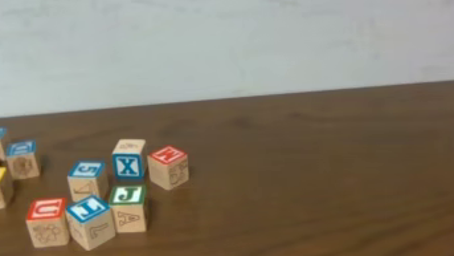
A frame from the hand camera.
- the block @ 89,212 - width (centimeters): 3.9
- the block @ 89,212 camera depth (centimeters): 35.9
